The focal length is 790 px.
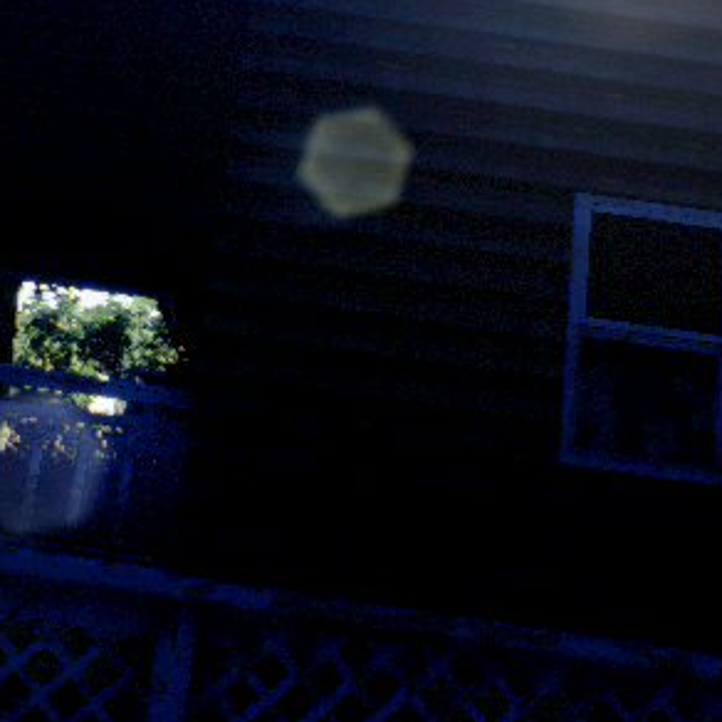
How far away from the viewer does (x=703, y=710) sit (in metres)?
4.88

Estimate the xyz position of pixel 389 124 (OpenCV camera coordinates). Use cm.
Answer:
(16, -144, 481)

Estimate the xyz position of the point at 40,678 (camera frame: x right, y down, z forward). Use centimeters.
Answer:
(-227, 225, 550)

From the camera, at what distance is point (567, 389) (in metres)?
4.82

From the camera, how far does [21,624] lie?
678cm

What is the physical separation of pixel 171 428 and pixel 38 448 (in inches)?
30.2

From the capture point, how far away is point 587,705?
187 inches

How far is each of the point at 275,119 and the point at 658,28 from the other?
2484mm

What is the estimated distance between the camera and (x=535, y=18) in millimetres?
5059

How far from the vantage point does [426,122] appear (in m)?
4.85

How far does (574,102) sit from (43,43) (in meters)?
3.67

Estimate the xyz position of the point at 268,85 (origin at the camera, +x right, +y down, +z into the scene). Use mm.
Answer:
(-568, -1687, 4689)

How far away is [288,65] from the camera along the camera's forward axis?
4727 millimetres

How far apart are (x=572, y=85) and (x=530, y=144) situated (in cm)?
48

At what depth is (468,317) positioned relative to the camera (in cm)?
477

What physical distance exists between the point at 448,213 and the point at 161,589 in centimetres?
269

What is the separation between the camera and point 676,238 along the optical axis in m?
7.81
